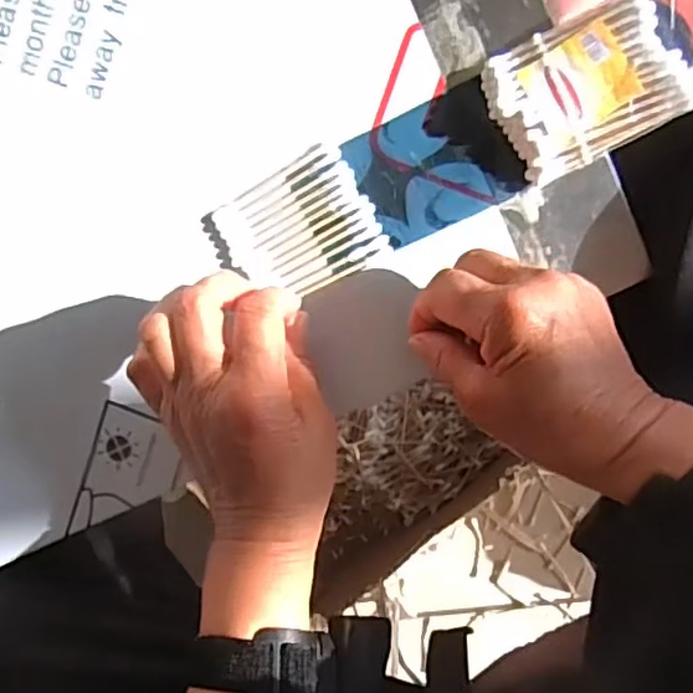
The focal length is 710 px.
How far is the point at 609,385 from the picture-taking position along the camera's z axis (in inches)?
11.70

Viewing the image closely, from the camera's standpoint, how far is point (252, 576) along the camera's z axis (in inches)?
12.18

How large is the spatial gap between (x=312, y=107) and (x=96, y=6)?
0.401 ft

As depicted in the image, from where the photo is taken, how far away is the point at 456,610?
833 millimetres

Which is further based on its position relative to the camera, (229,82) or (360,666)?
(229,82)

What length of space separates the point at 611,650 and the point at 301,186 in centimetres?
27.9

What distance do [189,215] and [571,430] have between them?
22.0 cm

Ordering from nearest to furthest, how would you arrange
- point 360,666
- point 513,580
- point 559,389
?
1. point 559,389
2. point 360,666
3. point 513,580

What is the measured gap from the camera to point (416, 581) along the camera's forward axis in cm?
83.3

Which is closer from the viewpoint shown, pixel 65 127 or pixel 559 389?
pixel 559 389

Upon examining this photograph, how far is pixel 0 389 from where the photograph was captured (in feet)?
1.310

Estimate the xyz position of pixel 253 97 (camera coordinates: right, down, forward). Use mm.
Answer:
(-47, -125, 374)

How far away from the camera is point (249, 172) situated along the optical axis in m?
0.374

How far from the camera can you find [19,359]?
401mm

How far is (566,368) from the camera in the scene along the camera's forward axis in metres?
0.288

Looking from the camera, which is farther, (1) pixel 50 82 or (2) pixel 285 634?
(1) pixel 50 82

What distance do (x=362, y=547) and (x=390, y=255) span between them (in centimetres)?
52.1

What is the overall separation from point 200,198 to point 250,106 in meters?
0.053

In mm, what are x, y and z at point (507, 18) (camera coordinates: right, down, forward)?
(77, -157, 359)

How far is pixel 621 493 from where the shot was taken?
288 mm

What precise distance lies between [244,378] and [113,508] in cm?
14.9

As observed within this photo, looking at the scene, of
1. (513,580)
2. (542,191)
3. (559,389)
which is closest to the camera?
(559,389)

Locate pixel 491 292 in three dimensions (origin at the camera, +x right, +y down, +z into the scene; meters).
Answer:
(0.059, -0.021, 0.293)
